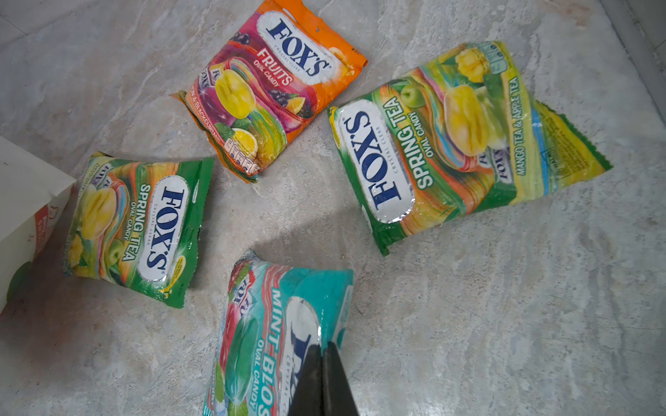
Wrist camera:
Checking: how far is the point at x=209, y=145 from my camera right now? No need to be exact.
27 centimeters.
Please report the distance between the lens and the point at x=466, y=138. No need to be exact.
17 centimeters.
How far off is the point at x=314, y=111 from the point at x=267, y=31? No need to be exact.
10 centimeters.
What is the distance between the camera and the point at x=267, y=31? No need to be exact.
24 centimeters.
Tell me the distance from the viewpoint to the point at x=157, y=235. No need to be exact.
23 centimeters.
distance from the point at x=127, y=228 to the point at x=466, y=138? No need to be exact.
31 centimeters.
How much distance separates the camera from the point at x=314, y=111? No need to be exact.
22 centimeters.
